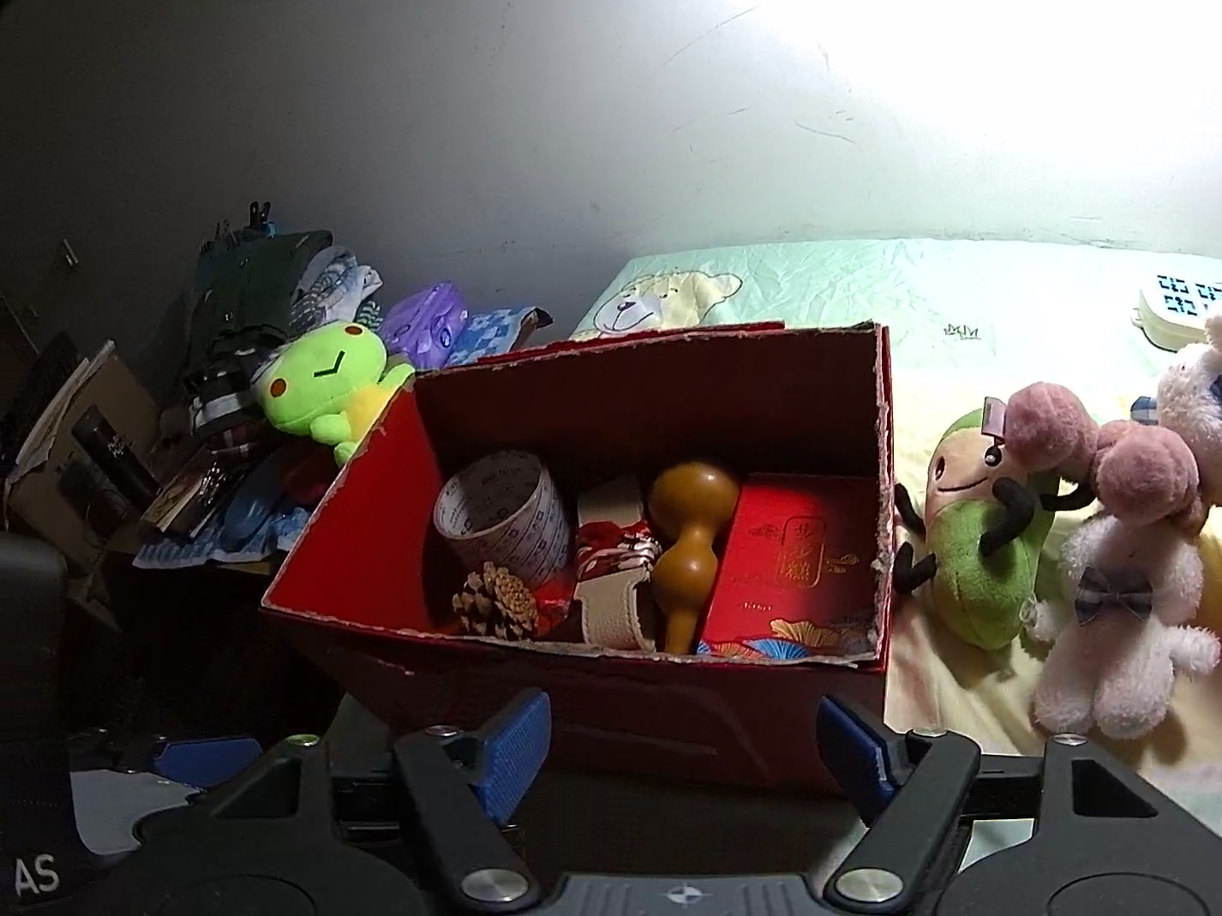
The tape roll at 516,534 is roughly 2.9 inches across.
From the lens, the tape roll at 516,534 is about 14.5 inches away.
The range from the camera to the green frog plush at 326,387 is 19.9 inches.
